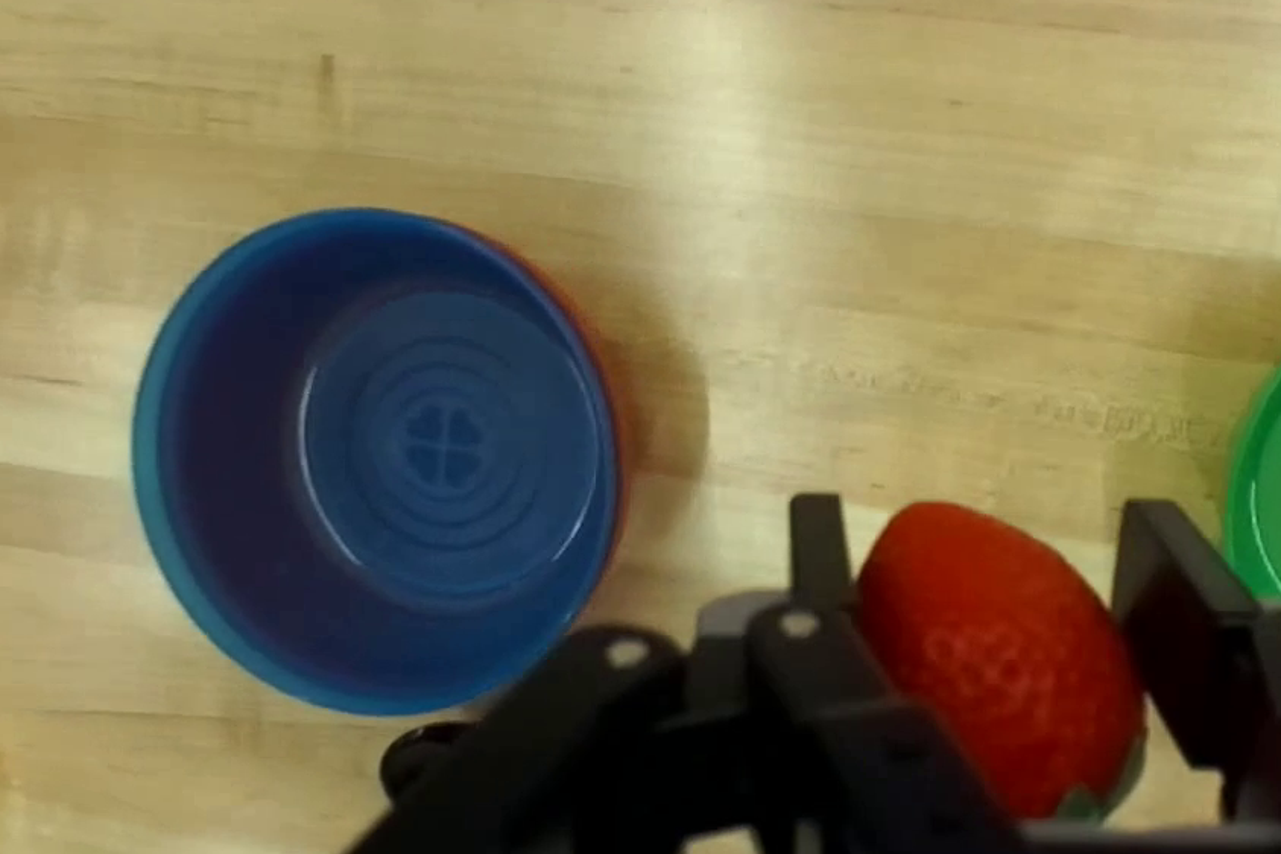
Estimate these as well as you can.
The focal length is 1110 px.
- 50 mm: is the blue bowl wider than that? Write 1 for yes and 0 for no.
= 1
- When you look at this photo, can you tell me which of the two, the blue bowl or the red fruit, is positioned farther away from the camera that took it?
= blue bowl
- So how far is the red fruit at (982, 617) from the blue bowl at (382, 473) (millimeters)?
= 210
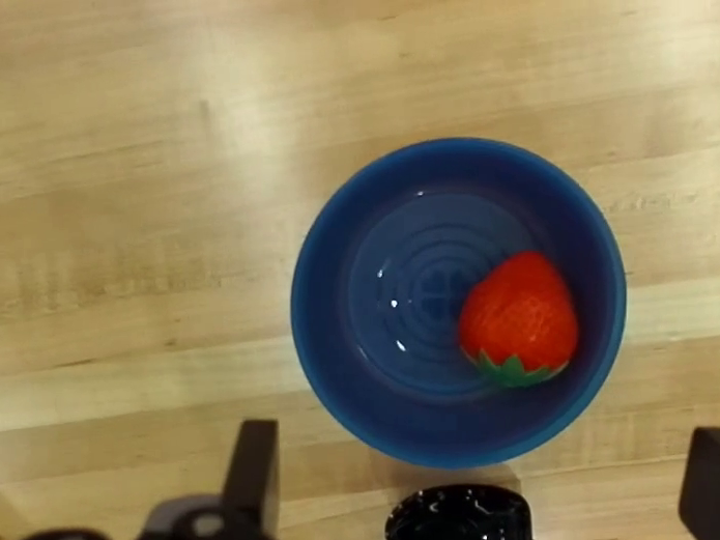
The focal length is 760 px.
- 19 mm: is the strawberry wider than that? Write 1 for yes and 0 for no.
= 1
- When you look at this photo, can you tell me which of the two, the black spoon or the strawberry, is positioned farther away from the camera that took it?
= black spoon
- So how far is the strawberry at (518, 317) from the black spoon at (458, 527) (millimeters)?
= 103
